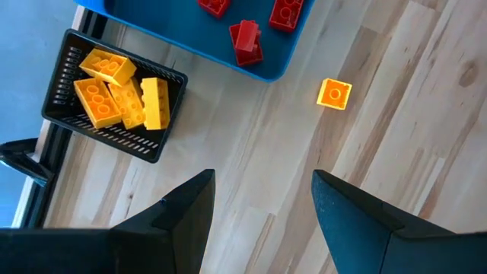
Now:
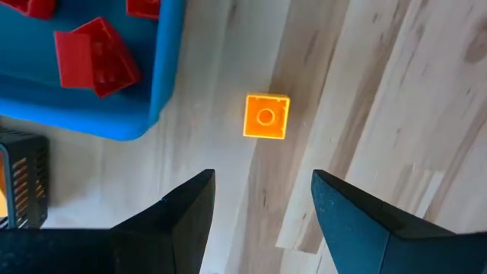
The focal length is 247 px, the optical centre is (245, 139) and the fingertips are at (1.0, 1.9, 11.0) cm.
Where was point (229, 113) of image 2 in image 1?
[308, 92]
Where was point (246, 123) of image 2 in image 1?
[322, 95]
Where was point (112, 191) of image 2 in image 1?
[215, 133]
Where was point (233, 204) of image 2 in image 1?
[297, 156]
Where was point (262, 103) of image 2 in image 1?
[334, 84]
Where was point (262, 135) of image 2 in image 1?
[331, 105]
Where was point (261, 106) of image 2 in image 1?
[333, 86]
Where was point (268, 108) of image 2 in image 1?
[337, 89]
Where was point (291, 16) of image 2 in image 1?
[356, 41]
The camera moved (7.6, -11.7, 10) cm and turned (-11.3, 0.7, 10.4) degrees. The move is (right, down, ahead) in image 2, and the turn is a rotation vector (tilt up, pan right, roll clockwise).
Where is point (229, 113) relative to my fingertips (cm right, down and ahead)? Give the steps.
In image 1: (308, 92)
Lens distortion: small
Without the rotation = (308, 92) rotated by (11.3, -0.7, -10.4) degrees = (294, 28)
Parallax in y = 28 − 113 = -85 px
Pixels from centre = 28 − 139 = -111 px
Depth = (focal length × move down − pixels from centre × move ahead) / parallax = (247 × (-11.7) − (-111) × 10) / (-85) = (-2889.9 − (-1110)) / (-85) = -1779.9 / (-85) = 20.9 cm
Right of the camera = (x − centre x) × depth / focal length = (229 − 245) × 20.9 / 247 = -1.4 cm
Down from the camera = (y − centre y) × depth / focal length = (113 − 139) × 20.9 / 247 = -2.2 cm
Offset = (right, down, depth) − fingertips = (-1.4, -2.2, 20.9) − (1.0, 1.9, 11.0) = (-2.4, -4.1, 9.9) cm
If I closed now, would that point be between the fingertips? no
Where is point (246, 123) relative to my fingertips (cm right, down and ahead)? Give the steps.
In image 1: (322, 95)
Lens distortion: small
Without the rotation = (322, 95) rotated by (11.3, -0.7, -10.4) degrees = (309, 29)
Parallax in y = 29 − 123 = -94 px
Pixels from centre = 29 − 139 = -110 px
Depth = (focal length × move down − pixels from centre × move ahead) / parallax = (247 × (-11.7) − (-110) × 10) / (-94) = (-2889.9 − (-1100)) / (-94) = -1789.9 / (-94) = 19.0 cm
Right of the camera = (x − centre x) × depth / focal length = (246 − 245) × 19.0 / 247 = 0.1 cm
Down from the camera = (y − centre y) × depth / focal length = (123 − 139) × 19.0 / 247 = -1.2 cm
Offset = (right, down, depth) − fingertips = (0.1, -1.2, 19.0) − (1.0, 1.9, 11.0) = (-0.9, -3.1, 8.0) cm
If I closed now, would that point be between the fingertips? no
